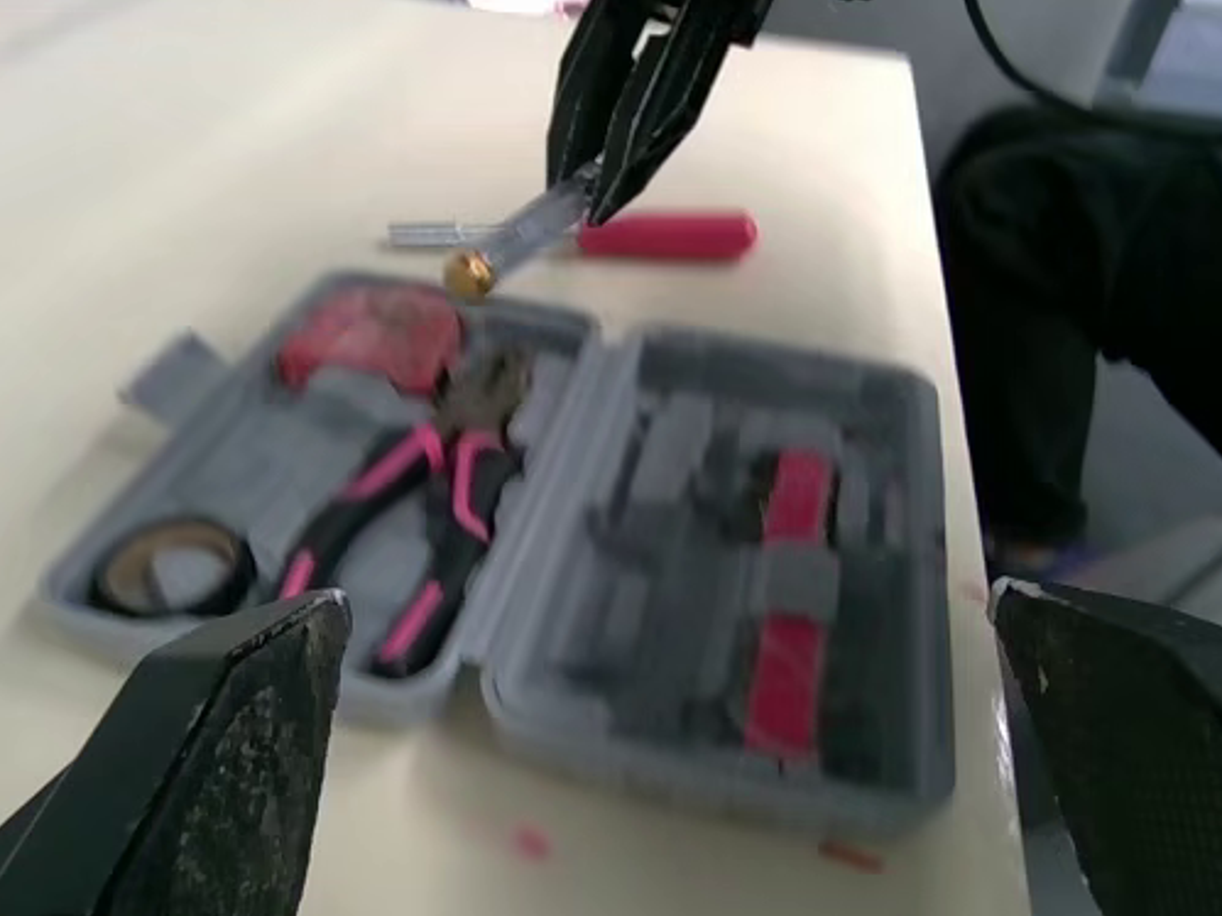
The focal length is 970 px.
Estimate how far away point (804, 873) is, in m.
0.232
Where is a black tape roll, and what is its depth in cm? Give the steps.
Pixel: (123, 589)
Edge pixels: (96, 568), (255, 568)
Span in the image = 255 - 96 = 159 px
Actual span ~ 4.5 cm
Depth = focal length * actual span / span in the image = 970 * 4.5 / 159 = 27.5 cm
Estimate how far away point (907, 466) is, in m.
0.334
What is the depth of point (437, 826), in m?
0.234
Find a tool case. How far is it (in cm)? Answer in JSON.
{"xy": [716, 559], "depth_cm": 29.7}
